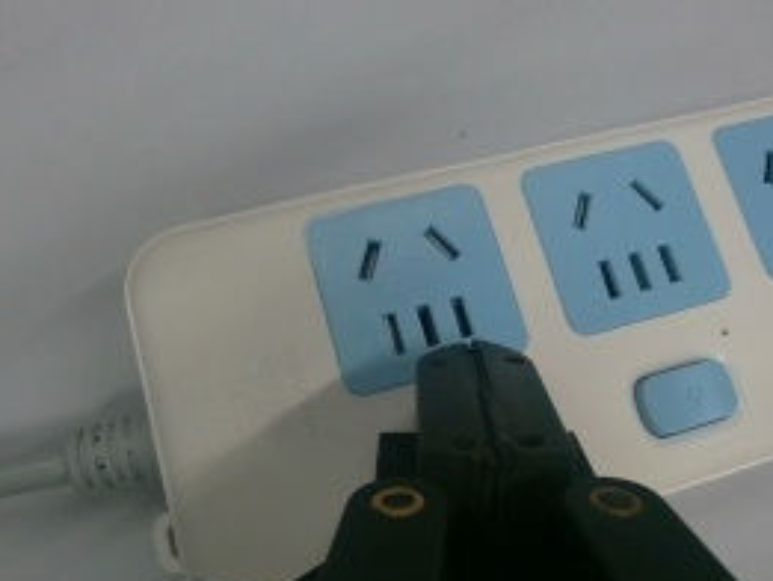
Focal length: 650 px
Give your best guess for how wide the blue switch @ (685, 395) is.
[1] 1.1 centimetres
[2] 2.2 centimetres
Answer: 1
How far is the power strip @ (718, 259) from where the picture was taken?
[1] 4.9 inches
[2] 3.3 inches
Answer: 1
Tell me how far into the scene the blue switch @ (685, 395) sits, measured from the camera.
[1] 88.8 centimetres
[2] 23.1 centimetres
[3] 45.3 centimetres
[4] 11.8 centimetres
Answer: 4
